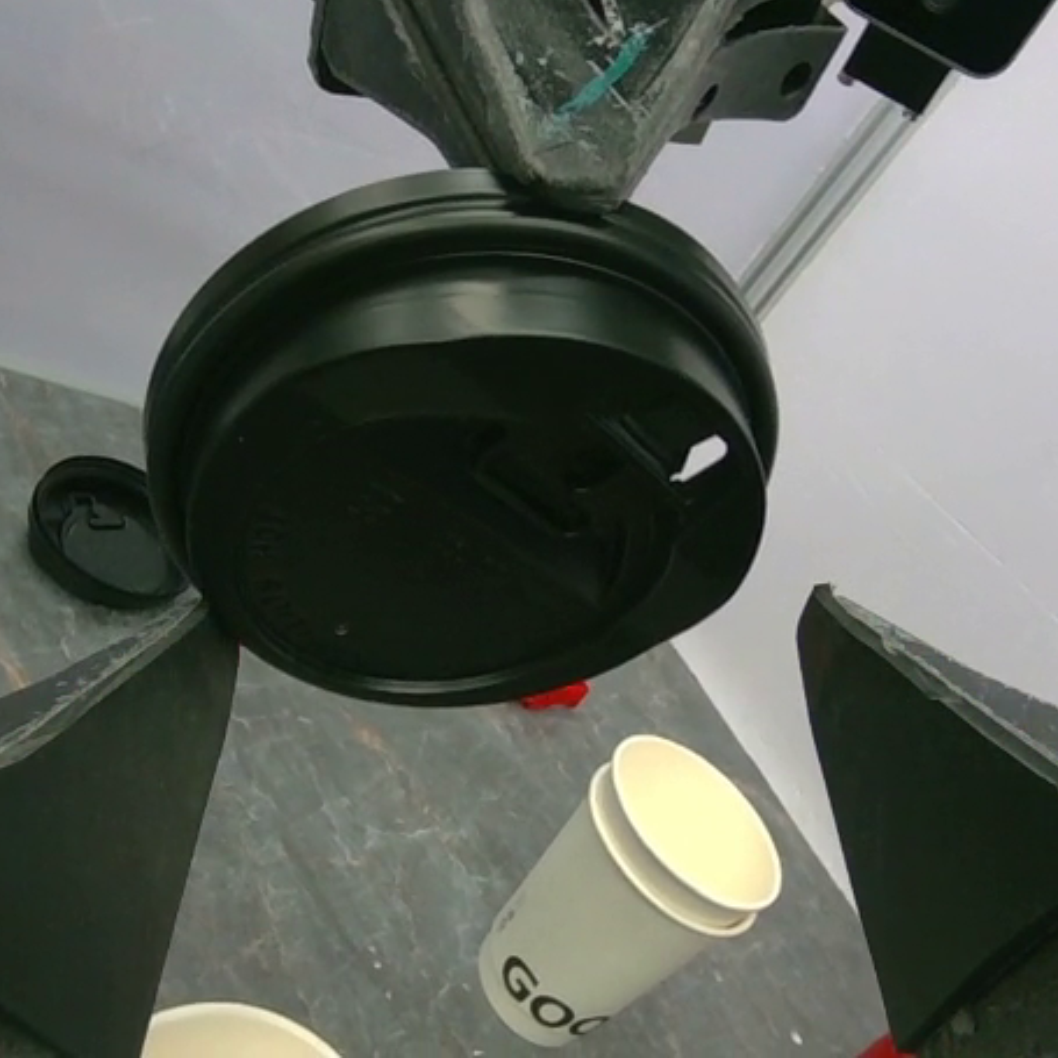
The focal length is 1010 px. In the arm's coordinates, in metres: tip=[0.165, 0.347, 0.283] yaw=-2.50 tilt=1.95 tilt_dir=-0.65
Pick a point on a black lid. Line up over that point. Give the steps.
Black lid: pixel (96, 540)
Where the gripper would land: (514, 616)
Error right in the image ≈ -0.094 m
Error up in the image ≈ 0.327 m
Image right, in the arm's axes = (cos(yaw), sin(yaw)) = (cos(-2.50), sin(-2.50)) = (-0.801, -0.598)
Image up, in the arm's axes = (-sin(yaw), cos(yaw)) = (0.598, -0.801)
Move = error right × image right + error up × image up = -0.094 × (-0.801, -0.598) + 0.327 × (0.598, -0.801) = (0.271, -0.206) m
Goal = tip + move = (0.165, 0.347) + (0.271, -0.206) = (0.436, 0.141) m
Length of the move = √(0.271² + (-0.206)²) = 0.340 m
Already lined up (within 0.02 m)? 0.340 ≥ 0.02, so no
